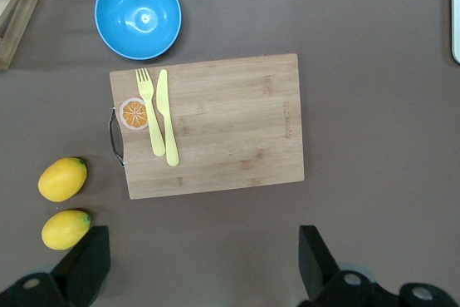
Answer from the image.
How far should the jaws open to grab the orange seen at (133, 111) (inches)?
about 1.8 inches
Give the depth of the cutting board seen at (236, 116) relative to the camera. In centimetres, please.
about 57.4 centimetres
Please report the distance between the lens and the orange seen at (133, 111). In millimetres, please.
about 560 millimetres
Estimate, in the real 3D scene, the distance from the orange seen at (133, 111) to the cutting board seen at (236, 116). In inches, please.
about 7.1 inches
